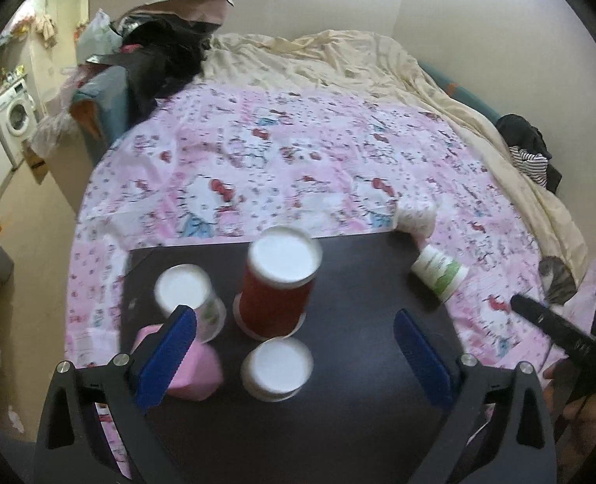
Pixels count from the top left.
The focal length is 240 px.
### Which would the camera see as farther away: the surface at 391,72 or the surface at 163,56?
the surface at 391,72

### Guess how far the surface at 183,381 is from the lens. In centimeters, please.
12.6cm

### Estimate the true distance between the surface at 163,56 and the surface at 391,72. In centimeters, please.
115.0cm

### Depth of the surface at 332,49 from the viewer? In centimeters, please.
99.9cm

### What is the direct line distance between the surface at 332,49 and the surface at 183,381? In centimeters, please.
146.3cm

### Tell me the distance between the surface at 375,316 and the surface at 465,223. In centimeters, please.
34.6cm

